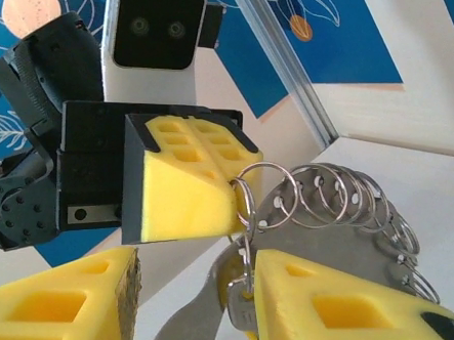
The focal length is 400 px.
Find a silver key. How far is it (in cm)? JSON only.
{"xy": [240, 304], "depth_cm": 12.2}
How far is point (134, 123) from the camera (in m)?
0.17
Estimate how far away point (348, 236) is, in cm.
13.9
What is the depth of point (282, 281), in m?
0.07
